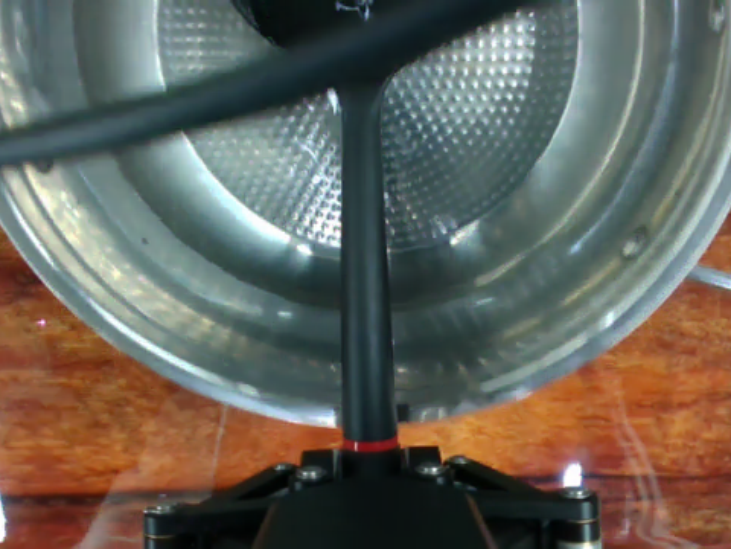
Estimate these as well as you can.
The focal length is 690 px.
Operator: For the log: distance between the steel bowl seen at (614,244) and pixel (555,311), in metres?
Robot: That's roughly 0.037 m.
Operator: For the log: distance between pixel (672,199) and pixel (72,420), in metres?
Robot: That's roughly 0.364 m.
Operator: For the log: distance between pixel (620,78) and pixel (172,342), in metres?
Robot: That's roughly 0.222 m.
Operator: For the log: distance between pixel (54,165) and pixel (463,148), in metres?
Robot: That's roughly 0.181 m.
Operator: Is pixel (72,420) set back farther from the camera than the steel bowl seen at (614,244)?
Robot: Yes
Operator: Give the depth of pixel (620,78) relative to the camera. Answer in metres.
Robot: About 0.294 m from the camera.
